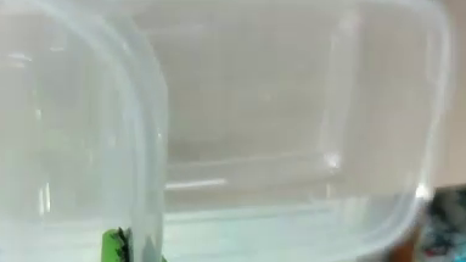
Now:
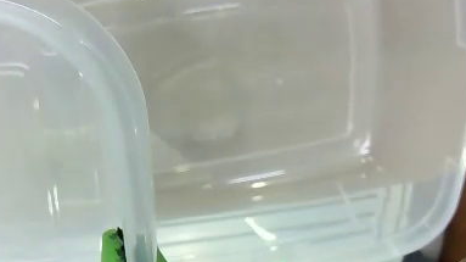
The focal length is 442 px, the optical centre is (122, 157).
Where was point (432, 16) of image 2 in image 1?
[404, 53]
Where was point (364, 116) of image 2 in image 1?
[335, 135]
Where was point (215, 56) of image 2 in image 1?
[214, 68]
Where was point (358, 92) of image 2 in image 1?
[332, 113]
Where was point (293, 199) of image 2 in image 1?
[265, 204]
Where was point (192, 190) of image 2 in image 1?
[177, 188]
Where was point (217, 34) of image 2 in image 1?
[218, 49]
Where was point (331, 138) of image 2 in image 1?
[305, 152]
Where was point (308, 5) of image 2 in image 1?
[300, 33]
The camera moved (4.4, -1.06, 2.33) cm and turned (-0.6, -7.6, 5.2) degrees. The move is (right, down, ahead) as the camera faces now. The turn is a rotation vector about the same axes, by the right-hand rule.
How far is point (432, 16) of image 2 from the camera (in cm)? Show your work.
Match in image 1: (404, 53)
Lens distortion: too large to triangulate
Estimated depth ~ 28.1 cm
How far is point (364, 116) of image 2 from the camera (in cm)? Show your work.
Match in image 1: (335, 135)
Lens distortion: too large to triangulate
Estimated depth ~ 32.1 cm
